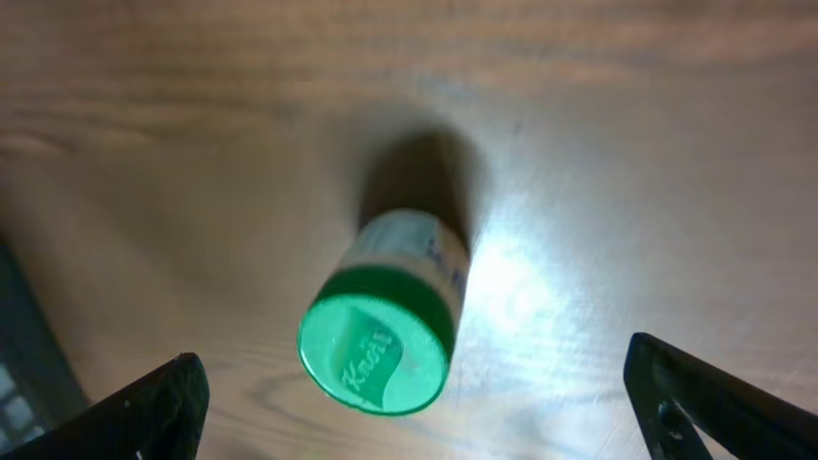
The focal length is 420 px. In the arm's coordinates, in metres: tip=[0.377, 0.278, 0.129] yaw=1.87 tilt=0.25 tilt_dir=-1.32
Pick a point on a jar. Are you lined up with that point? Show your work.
Jar: pixel (382, 335)
Going straight down, the gripper lands at: (472, 192)
Offset right in the picture: about -0.023 m
Offset up in the picture: about -0.033 m
Picture right, in the arm's axes = (cos(yaw), sin(yaw)) = (cos(1.87), sin(1.87)) = (-0.295, 0.956)
Picture up, in the arm's axes = (-sin(yaw), cos(yaw)) = (-0.956, -0.295)
Move = offset right * picture right + offset up * picture up = -0.023 * (-0.295, 0.956) + (-0.033) * (-0.956, -0.295) = (0.038, -0.012) m
Target = tip + move = (0.377, 0.278) + (0.038, -0.012) = (0.415, 0.266) m
Length of the move = sqrt(0.038^2 + (-0.012)^2) = 0.040 m
Lined up (within 0.02 m)? 0.040 >= 0.02, so no
